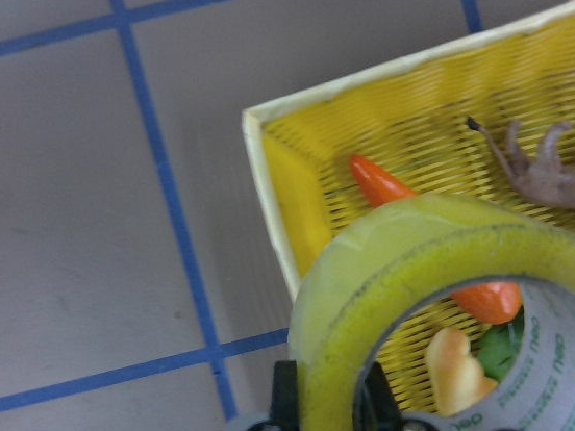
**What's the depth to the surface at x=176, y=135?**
33.6 cm

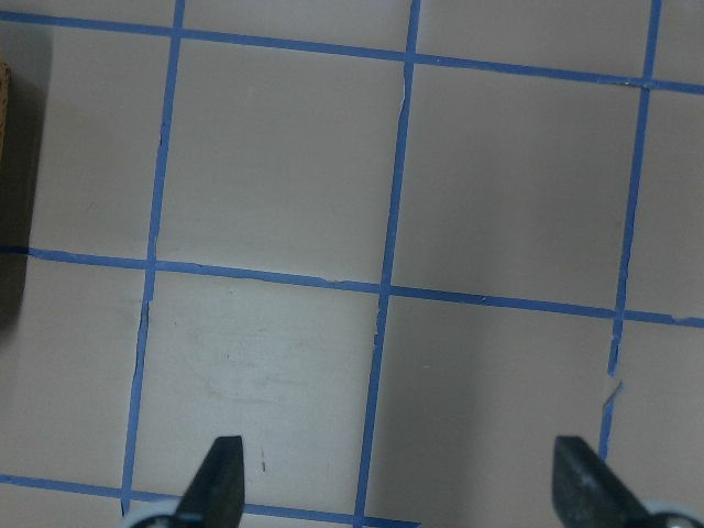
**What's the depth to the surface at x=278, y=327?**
52.4 cm

